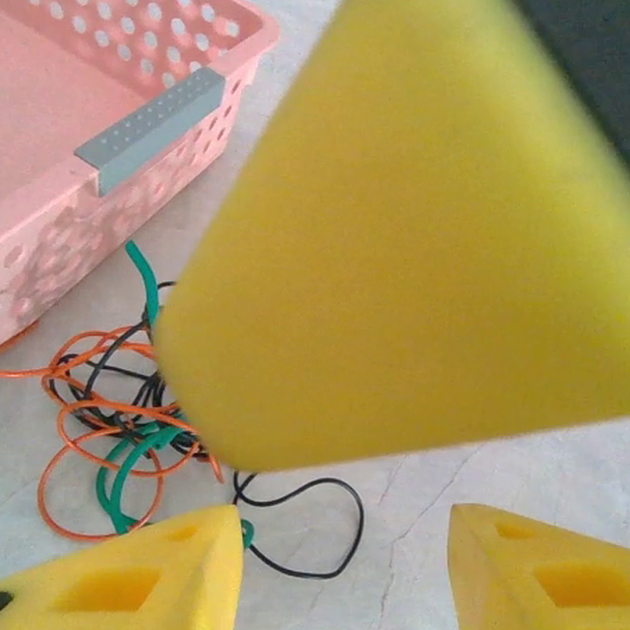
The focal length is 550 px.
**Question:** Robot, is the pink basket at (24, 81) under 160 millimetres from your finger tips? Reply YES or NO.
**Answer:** NO

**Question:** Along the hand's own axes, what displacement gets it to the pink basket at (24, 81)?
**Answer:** 172 millimetres left, 63 millimetres up and 256 millimetres forward

